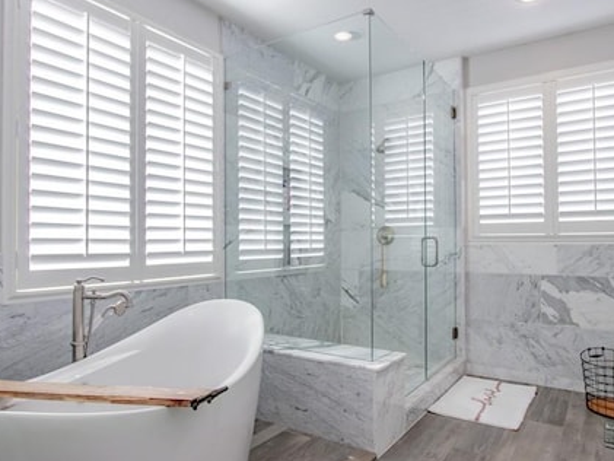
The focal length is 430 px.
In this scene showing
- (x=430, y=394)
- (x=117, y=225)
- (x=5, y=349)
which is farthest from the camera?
(x=430, y=394)

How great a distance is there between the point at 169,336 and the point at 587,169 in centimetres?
295

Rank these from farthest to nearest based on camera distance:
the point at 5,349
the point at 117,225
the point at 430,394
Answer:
the point at 430,394, the point at 117,225, the point at 5,349

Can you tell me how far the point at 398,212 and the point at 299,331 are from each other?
3.61ft

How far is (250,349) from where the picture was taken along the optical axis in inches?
75.2

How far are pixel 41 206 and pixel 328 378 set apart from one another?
1624 mm

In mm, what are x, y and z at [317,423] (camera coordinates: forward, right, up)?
(2407, 65, -1083)

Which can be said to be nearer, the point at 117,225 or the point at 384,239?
the point at 117,225

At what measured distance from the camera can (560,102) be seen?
3088mm

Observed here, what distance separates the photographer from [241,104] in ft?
9.92

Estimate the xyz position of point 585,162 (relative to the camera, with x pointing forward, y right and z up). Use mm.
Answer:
(2973, 2001, 485)

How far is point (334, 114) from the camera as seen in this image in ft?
11.2

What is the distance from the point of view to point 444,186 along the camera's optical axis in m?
3.35

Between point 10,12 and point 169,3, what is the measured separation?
3.01 ft

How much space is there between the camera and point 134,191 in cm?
242

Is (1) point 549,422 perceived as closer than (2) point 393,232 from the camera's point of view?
Yes

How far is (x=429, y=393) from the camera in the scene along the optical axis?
2.82 meters

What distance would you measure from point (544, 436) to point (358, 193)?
6.49 ft

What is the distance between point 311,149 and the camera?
133 inches

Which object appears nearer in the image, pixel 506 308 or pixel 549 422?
pixel 549 422

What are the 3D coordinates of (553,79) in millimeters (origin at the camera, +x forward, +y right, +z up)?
(3125, 1843, 1123)

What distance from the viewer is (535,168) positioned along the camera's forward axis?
3.18m

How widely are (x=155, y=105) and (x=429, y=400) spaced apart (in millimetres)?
2494
